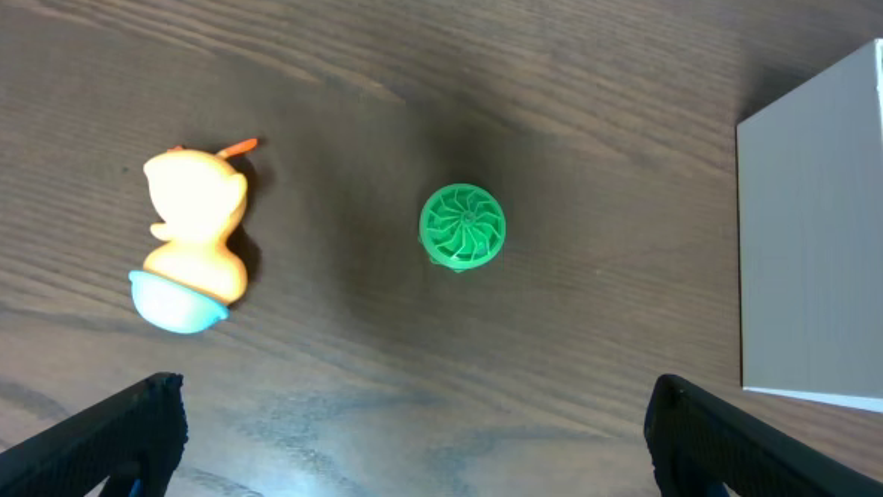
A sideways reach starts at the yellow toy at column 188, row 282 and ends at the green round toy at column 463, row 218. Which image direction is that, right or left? right
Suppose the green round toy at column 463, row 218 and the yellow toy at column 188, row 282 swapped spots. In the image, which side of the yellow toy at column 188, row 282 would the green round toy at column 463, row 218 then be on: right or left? left
